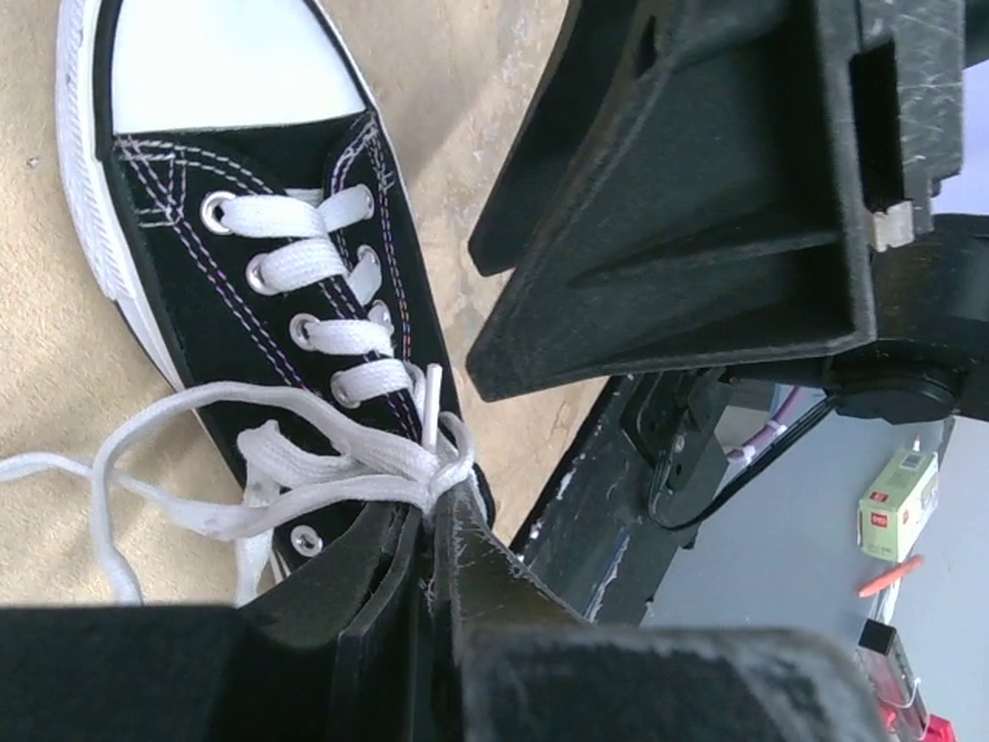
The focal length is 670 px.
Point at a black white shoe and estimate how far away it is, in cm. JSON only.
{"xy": [240, 204], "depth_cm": 15.0}
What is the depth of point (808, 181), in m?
0.115
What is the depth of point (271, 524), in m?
0.141
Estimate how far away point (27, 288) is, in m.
0.161
